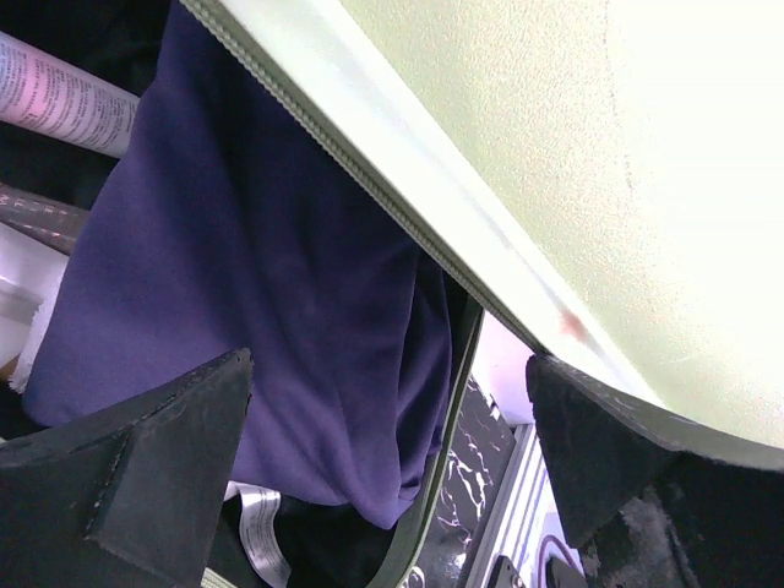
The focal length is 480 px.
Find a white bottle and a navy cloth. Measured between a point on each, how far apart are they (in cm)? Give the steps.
White bottle: pixel (53, 98), depth ≈ 26.7 cm
Navy cloth: pixel (229, 238), depth ≈ 27.2 cm
Difference in the image plane ≈ 12.6 cm
Depth difference = 27.2 − 26.7 = 0.5 cm
Total distance = √(difference in the image plane² + depth difference²) = √(12.6² + 0.5²) = 12.6 cm
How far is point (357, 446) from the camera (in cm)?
28.7
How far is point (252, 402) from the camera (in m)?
0.24
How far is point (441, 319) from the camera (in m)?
0.40
